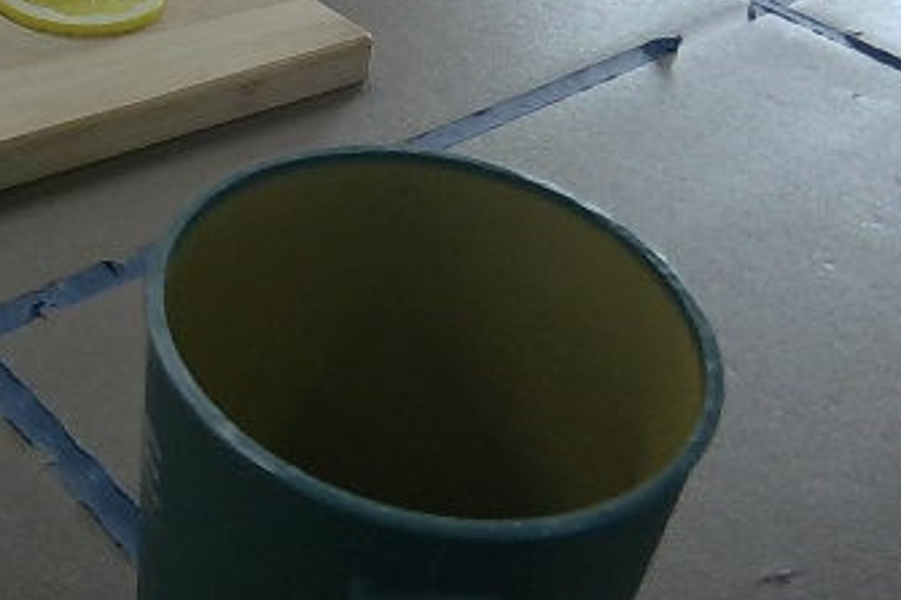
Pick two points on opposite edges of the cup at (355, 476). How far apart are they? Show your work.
Actual size ≈ 7.2 cm
Edges: (143, 470), (681, 486)
Size in pixels = √((681 - 143)² + (486 - 470)²) = 538 px
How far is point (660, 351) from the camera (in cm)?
19.0
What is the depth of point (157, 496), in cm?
17.5
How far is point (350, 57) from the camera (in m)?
0.425
